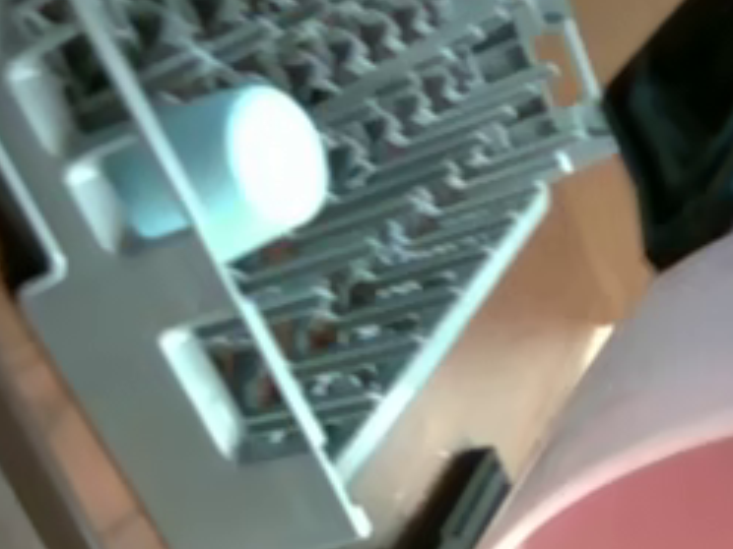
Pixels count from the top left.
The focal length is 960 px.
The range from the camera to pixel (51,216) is 370 mm.
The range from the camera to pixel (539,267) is 843 mm.
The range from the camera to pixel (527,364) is 779 mm.
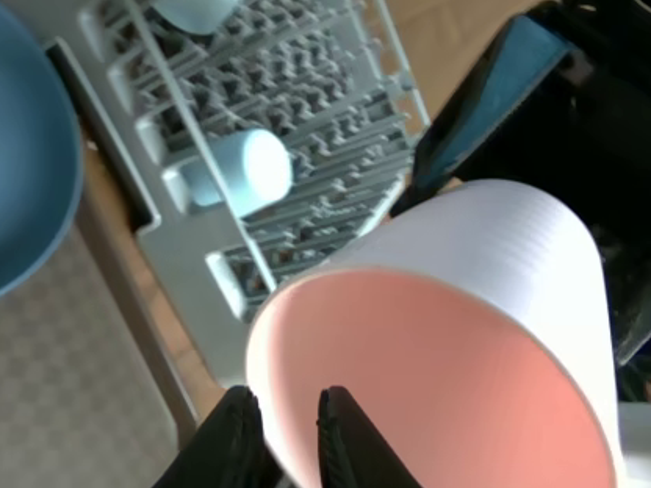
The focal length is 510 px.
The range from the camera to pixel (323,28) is 712 mm.
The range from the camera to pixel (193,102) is 460 mm.
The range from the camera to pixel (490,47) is 164 mm.
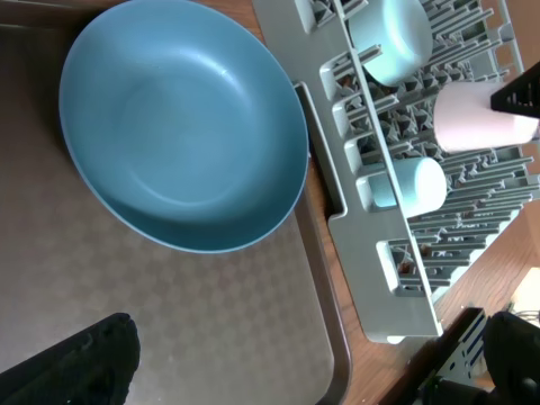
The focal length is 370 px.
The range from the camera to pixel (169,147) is 321 mm.
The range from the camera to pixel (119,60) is 293 mm.
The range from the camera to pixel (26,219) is 261 mm.
